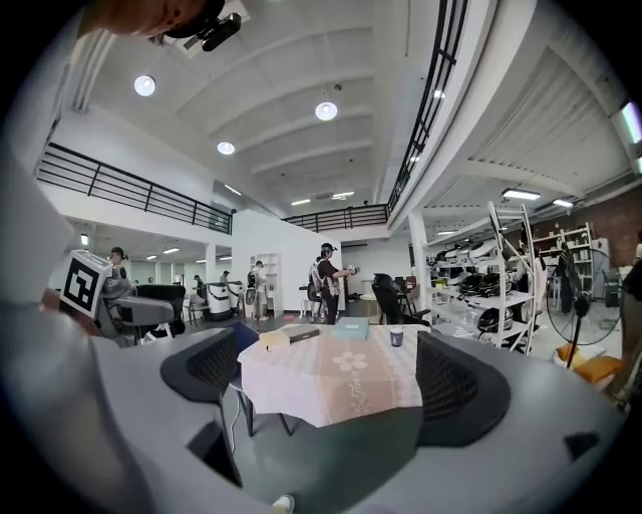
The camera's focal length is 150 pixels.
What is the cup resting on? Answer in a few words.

A table with a patterned cloth

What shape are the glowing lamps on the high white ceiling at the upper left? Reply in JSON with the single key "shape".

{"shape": "round"}

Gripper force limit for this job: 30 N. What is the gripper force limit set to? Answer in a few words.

30 N

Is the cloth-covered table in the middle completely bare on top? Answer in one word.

No

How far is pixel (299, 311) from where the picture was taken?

443cm

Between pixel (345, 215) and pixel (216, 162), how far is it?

553cm

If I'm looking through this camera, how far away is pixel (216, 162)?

449cm

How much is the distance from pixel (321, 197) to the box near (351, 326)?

862cm

